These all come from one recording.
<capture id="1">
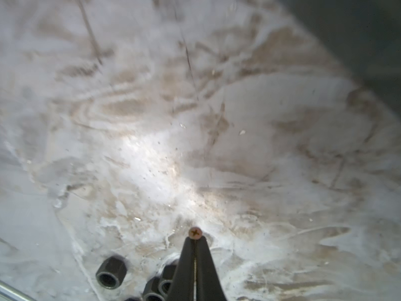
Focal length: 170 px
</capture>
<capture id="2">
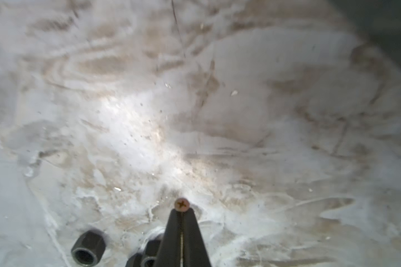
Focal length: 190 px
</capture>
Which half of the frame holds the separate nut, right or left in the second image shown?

left

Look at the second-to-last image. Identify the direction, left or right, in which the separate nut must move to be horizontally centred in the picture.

right

